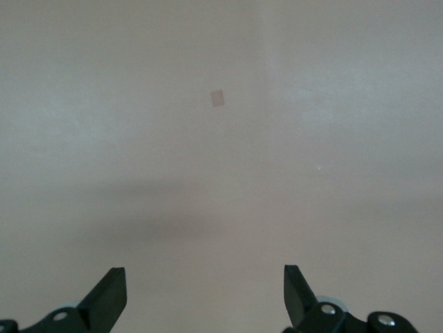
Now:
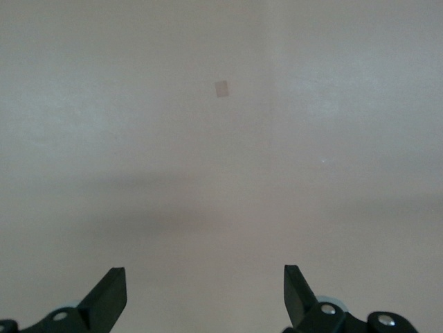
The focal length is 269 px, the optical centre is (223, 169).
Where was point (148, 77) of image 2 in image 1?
[145, 87]
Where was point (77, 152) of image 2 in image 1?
[75, 162]
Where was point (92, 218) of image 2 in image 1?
[90, 227]
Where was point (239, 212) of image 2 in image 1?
[236, 220]
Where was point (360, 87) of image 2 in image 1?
[354, 94]
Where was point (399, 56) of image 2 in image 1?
[392, 64]
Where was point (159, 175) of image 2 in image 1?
[157, 184]
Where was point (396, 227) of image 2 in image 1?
[393, 233]
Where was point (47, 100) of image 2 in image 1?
[46, 111]
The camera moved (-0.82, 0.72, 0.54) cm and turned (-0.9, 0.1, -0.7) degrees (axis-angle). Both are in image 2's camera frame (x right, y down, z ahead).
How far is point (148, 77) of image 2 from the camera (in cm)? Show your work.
In image 1: (145, 87)
Lens distortion: small
Without the rotation = (145, 87) rotated by (0.9, -0.1, 0.7) degrees = (145, 81)
Disparity in y = 81 - 77 = 4 px, too small to triangulate
Depth: about 52.2 cm
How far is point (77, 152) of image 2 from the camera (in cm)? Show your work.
In image 1: (75, 162)
Lens distortion: small
Without the rotation = (75, 162) rotated by (0.9, -0.1, 0.7) degrees = (74, 156)
Disparity in y = 156 - 152 = 4 px, too small to triangulate
Depth: about 55.0 cm
